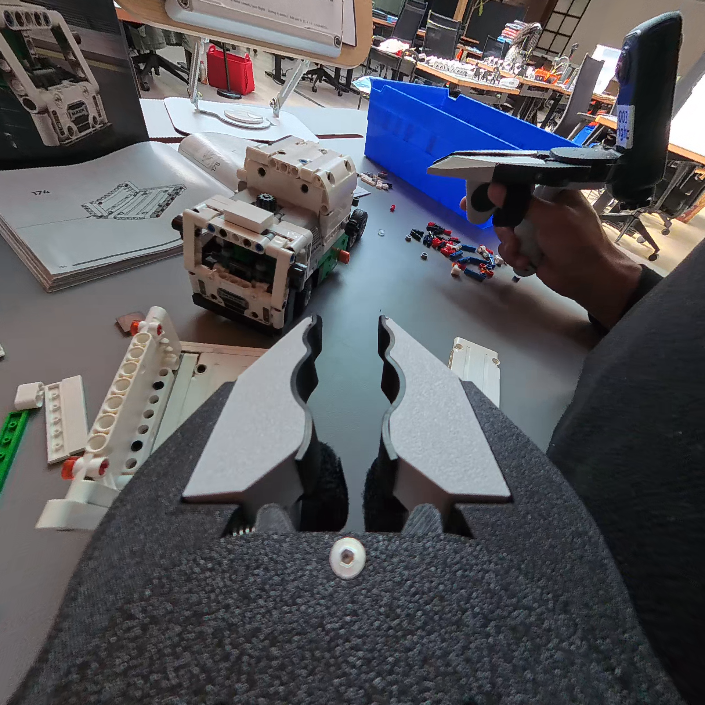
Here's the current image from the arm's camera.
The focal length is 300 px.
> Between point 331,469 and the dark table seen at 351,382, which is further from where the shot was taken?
The dark table seen at 351,382
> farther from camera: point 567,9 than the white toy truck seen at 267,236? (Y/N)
Y
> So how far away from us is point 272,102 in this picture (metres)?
About 0.530 metres
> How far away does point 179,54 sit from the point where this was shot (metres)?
About 3.274 metres
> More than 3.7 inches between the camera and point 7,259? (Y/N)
Y
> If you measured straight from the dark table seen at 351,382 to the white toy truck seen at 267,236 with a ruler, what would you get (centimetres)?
About 11.0 centimetres
